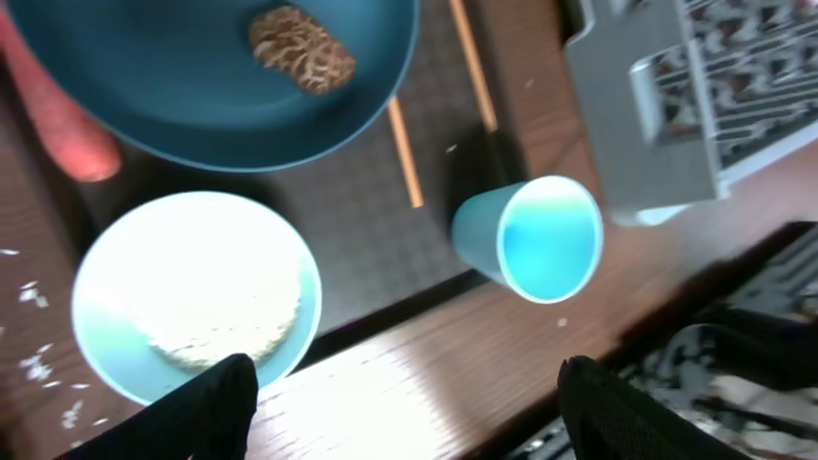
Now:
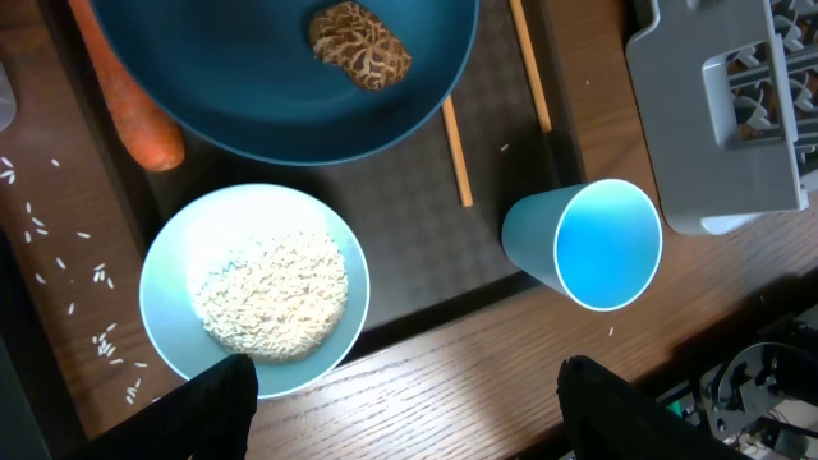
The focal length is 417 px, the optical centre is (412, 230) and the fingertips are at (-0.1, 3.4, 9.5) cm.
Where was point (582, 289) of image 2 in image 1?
[529, 283]
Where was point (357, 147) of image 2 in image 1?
[303, 151]
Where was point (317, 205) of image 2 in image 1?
[263, 210]
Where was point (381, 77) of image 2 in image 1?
[324, 81]
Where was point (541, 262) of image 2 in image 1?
[488, 259]
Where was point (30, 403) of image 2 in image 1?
out of view
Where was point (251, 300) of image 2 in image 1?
[198, 312]
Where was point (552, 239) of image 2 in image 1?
[496, 237]
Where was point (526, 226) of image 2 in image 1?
[473, 225]
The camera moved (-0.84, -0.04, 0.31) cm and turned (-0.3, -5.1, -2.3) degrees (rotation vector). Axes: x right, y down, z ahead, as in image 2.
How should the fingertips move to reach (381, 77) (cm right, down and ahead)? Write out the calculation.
Match in image 1: (324, 81)
Lens distortion: small, but the parallax is too slight for a reliable depth
Depth: about 25.6 cm
Right of the camera = (x - centre x) * depth / focal length = (381 - 412) * 25.6 / 417 = -1.9 cm
Down from the camera = (y - centre y) * depth / focal length = (77 - 230) * 25.6 / 417 = -9.4 cm
From the fingertips = (right, down, depth) - fingertips = (-1.9, -9.4, 25.6) - (-0.1, 3.4, 9.5) = (-1.8, -12.8, 16.1) cm
Between the fingers? no
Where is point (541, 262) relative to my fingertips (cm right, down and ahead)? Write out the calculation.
Match in image 1: (488, 259)
Lens distortion: small
Without the rotation = (488, 259) rotated by (0.3, 5.1, 2.3) degrees = (526, 261)
Shift in x = 526 - 541 = -15 px
Pixels from centre = 526 - 412 = 114 px
Depth = (focal length * move right - pixels from centre * move ahead) / shift = (417 * (-0.84) - 114 * 0.31) / (-15) = (-350.28 - 35.34) / (-15) = -385.62 / (-15) = 25.7 cm
Right of the camera = (x - centre x) * depth / focal length = (541 - 412) * 25.7 / 417 = 8.0 cm
Down from the camera = (y - centre y) * depth / focal length = (262 - 230) * 25.7 / 417 = 2.0 cm
From the fingertips = (right, down, depth) - fingertips = (8.0, 2.0, 25.7) - (-0.1, 3.4, 9.5) = (8.1, -1.4, 16.2) cm
Between the fingers? no
